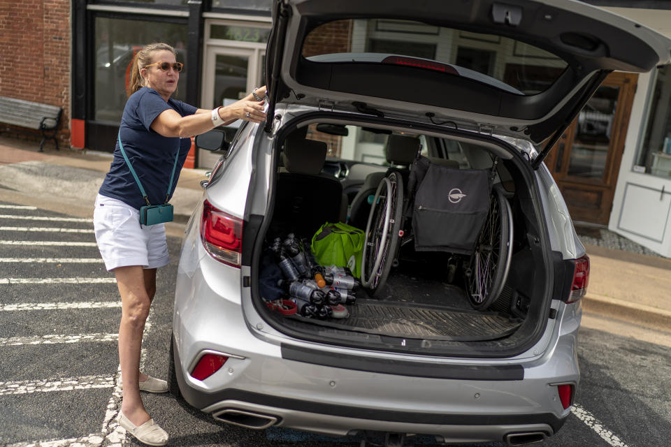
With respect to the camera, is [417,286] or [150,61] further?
[417,286]

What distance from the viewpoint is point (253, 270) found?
2.40m

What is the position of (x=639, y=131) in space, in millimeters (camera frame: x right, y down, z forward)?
(4732, -1432, 8836)

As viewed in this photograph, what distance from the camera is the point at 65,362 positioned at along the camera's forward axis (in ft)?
11.2

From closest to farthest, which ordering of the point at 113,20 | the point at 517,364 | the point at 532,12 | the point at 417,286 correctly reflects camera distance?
the point at 532,12 → the point at 517,364 → the point at 417,286 → the point at 113,20

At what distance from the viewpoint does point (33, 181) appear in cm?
823

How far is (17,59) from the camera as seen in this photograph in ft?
37.4

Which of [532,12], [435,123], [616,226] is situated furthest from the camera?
[616,226]

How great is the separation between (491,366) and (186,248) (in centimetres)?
152

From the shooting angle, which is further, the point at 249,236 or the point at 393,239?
the point at 393,239

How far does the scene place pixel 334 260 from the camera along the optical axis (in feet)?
11.8

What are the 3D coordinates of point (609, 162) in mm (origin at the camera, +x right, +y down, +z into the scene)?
(4475, -998, 9250)

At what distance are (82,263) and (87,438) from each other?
2.90 meters

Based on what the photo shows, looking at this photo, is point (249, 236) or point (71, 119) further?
point (71, 119)

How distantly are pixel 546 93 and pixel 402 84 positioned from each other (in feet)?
2.32

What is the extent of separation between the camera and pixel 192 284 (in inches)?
97.7

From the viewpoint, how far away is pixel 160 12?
10.5m

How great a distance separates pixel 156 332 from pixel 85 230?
304 centimetres

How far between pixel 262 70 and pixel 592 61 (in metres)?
8.66

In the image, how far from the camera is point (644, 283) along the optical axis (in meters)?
6.48

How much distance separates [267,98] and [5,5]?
11.1m

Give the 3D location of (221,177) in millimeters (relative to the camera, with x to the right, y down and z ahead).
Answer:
(-546, -219, 2709)

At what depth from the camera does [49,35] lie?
11023 millimetres
